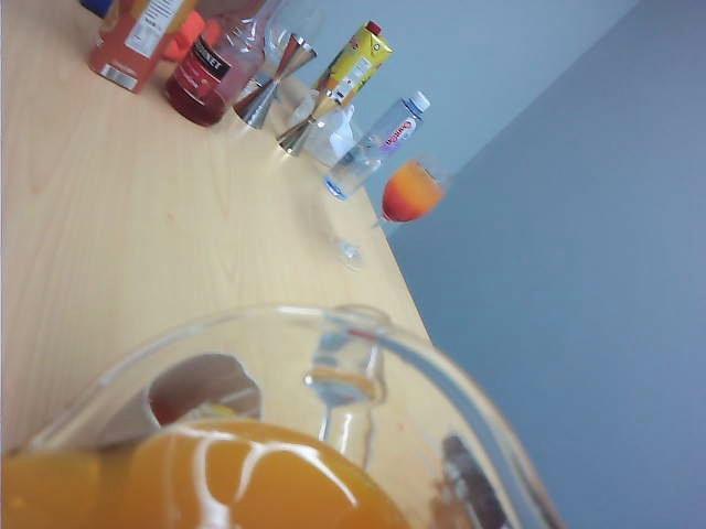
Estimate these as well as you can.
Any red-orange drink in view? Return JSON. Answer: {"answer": true}
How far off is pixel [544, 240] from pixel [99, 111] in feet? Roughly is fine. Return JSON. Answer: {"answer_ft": 6}
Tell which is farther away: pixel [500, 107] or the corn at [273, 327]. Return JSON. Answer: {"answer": null}
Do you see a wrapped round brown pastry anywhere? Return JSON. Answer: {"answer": false}
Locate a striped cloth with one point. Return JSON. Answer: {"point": null}
